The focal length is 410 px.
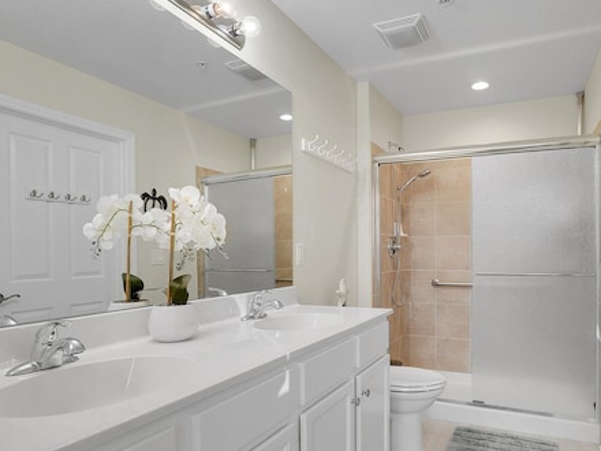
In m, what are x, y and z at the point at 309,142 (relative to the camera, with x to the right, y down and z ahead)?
(0.06, -0.46, 2.38)

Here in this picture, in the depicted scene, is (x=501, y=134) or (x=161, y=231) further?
(x=501, y=134)

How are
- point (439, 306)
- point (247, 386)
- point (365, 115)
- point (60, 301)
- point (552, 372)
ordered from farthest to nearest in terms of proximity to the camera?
point (439, 306) > point (365, 115) > point (552, 372) > point (60, 301) > point (247, 386)

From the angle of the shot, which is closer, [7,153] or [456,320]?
[7,153]

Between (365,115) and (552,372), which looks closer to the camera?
(552,372)

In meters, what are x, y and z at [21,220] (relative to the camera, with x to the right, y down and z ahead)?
(-0.73, -0.01, 1.20)

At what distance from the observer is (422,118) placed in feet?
12.3

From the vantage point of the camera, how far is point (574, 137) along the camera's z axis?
2484 mm

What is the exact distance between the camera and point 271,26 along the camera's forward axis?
2.21 metres

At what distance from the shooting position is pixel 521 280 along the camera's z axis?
260cm

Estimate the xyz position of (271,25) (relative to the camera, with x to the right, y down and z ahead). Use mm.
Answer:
(-135, -1015, 2213)

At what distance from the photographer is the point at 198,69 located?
1805 mm

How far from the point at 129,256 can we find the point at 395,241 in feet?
8.05

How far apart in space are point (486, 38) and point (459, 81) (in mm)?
567

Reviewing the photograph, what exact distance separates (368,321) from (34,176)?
124cm

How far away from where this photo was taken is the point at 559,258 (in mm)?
2489

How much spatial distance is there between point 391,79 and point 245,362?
252 cm

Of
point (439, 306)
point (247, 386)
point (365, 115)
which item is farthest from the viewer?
point (439, 306)

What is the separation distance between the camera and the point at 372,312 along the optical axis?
190cm

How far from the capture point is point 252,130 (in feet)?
6.79

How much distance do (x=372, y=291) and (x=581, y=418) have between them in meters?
1.57

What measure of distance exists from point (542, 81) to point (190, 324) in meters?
2.97

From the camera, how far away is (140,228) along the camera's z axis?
4.74 ft
